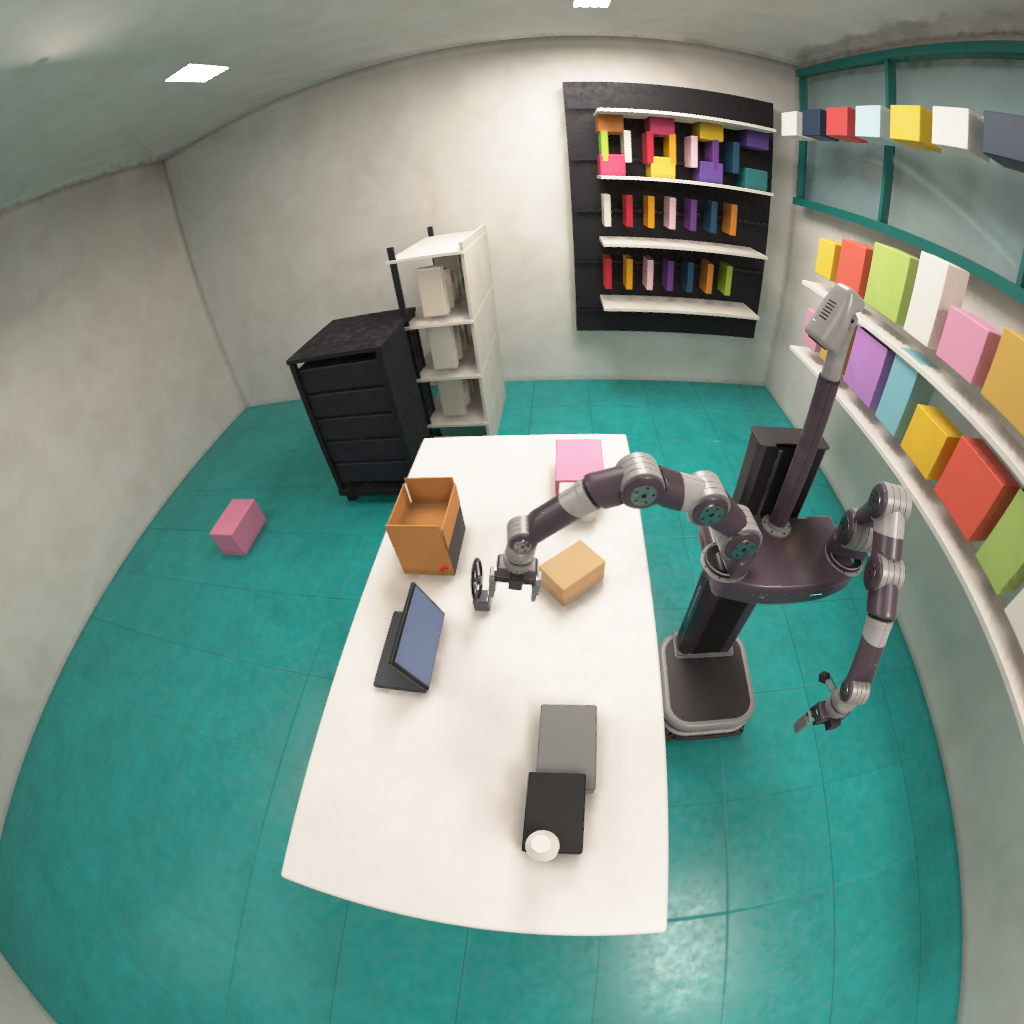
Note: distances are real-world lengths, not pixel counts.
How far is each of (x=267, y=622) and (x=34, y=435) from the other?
2.44 meters

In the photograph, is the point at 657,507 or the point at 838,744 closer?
the point at 838,744

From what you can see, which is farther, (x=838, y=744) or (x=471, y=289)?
(x=471, y=289)

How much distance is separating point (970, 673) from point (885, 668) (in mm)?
521

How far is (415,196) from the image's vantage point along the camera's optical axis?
285.8cm

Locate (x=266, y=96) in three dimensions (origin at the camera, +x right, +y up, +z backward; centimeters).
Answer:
(-195.8, 331.3, -196.0)

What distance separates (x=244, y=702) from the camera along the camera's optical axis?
1.88 metres

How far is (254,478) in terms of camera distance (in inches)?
131.67

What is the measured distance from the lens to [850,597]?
77.93 inches

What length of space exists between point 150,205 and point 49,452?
2.50 metres

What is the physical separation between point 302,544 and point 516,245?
2.82 meters

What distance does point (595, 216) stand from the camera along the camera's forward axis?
9.079ft

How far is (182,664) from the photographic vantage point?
6.713 feet

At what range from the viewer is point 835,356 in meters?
0.69

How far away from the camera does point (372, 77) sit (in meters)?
2.09

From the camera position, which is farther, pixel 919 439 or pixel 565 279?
pixel 565 279

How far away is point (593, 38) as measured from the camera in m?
1.80

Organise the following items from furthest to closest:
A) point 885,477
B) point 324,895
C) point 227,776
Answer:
1. point 885,477
2. point 227,776
3. point 324,895

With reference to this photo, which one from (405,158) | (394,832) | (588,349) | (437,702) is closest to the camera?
(394,832)

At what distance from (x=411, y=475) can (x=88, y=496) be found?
304.8 centimetres

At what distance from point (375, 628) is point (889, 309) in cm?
244.9

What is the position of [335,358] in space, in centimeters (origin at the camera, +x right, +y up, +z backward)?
(-102.7, 89.3, -230.8)

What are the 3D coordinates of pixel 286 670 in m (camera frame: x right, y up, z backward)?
(-1.206, -0.847, -2.029)
